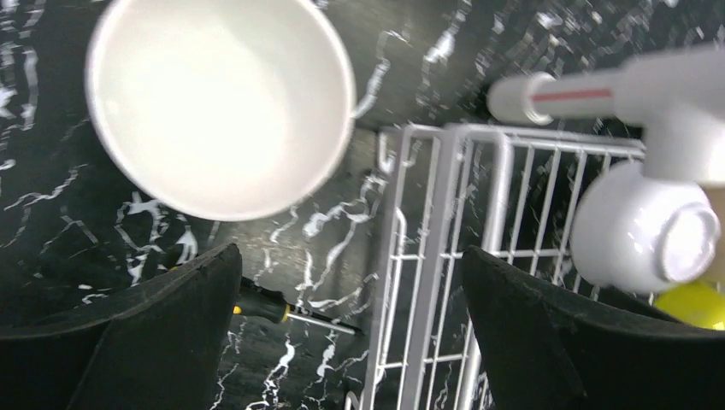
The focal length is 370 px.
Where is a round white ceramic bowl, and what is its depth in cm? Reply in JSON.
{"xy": [220, 83], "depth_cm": 21.4}
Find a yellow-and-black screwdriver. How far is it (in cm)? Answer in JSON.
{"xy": [260, 302], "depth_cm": 25.9}
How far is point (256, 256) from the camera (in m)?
0.265
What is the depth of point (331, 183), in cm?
27.1
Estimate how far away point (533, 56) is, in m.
0.303
